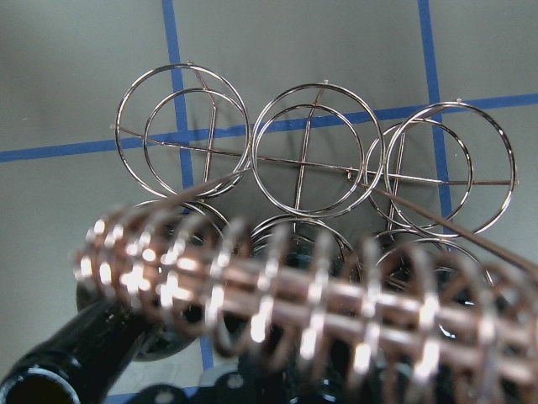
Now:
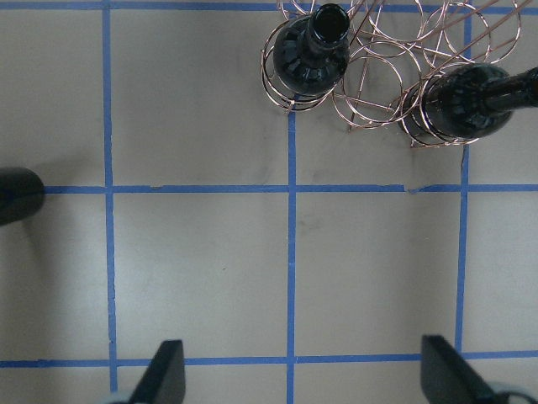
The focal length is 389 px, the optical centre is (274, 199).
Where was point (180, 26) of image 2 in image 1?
[31, 181]
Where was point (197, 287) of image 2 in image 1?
out of view
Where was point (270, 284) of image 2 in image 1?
out of view
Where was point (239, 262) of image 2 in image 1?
out of view
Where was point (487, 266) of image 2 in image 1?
out of view
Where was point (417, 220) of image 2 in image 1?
out of view
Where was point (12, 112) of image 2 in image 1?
out of view
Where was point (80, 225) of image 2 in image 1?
out of view
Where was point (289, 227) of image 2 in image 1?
out of view
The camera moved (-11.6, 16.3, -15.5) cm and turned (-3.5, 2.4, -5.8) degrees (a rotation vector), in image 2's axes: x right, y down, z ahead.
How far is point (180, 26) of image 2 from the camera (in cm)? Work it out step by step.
Same point in image 1: (31, 181)
Lens distortion: small
With the camera's turn undone = (31, 181) rotated by (3.5, -2.4, 5.8) degrees = (10, 130)
Parallax in x = 10 - 180 = -170 px
Pixels from centre = 10 - 274 = -264 px
Depth = (focal length * move right - pixels from centre * move ahead) / parallax = (389 * (-11.6) - (-264) * (-15.5)) / (-170) = (-4512.4 - 4092) / (-170) = -8604.4 / (-170) = 50.6 cm
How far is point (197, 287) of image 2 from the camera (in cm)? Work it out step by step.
Same point in image 1: out of view, so can't triangulate
Depth by eye ≈ 53.0 cm
